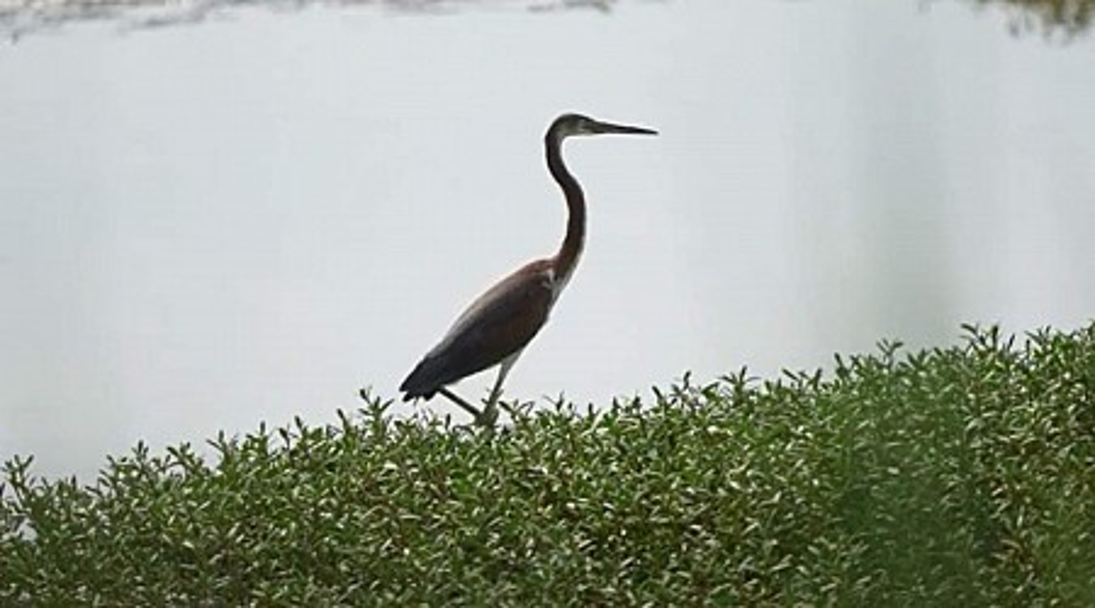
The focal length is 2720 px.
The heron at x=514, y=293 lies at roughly 426 cm from the camera.
